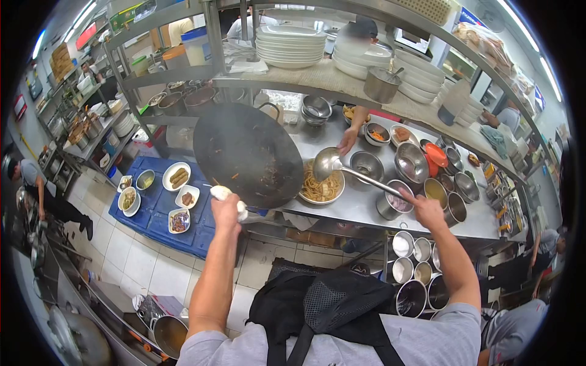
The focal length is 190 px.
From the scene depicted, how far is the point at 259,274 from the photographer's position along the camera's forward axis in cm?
137.9

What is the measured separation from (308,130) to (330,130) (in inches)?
5.02

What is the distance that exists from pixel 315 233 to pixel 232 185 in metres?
0.625

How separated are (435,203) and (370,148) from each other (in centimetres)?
61.2

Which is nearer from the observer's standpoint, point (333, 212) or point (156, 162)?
point (333, 212)

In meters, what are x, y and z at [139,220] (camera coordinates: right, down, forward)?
(-1.035, 0.243, 0.980)

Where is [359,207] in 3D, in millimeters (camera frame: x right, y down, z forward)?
(312, 96, 786)

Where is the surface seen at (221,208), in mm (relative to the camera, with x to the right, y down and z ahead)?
(-158, 54, 415)

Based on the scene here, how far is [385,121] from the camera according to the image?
1.022m

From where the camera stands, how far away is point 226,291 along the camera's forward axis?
35.3cm

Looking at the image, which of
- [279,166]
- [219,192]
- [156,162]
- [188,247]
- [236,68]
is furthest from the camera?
[156,162]

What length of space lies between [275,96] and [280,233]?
995 mm

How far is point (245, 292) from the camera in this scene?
51.67 inches

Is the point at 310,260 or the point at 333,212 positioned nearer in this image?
the point at 333,212

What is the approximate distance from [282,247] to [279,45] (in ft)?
4.668

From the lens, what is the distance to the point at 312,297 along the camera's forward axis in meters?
0.269

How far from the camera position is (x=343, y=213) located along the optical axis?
79.1cm

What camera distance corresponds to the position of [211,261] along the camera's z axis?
0.359 m

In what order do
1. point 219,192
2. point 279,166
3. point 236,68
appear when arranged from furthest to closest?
point 279,166 → point 236,68 → point 219,192

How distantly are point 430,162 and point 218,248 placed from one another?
1.063m

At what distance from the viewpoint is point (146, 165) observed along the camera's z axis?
1278 mm

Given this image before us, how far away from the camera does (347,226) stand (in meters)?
1.050

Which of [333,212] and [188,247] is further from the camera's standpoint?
[188,247]
